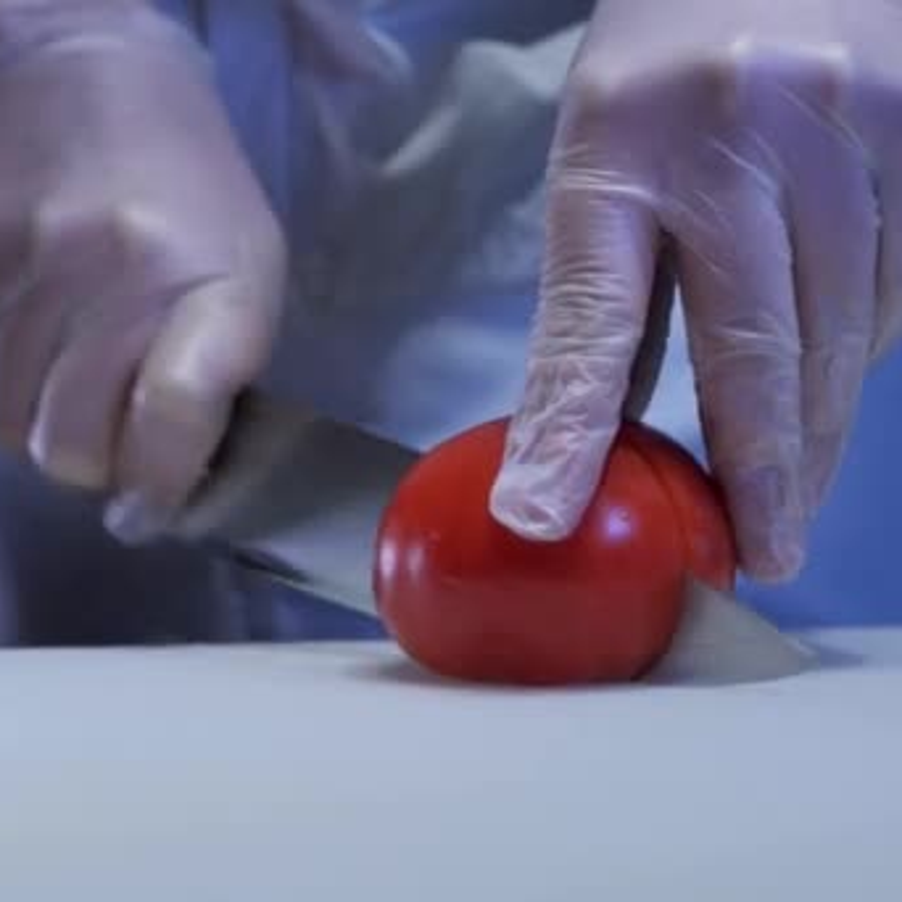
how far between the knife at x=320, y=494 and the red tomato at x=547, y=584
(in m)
0.121 m
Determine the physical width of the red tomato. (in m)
0.074 m
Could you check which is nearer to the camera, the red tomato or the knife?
the red tomato
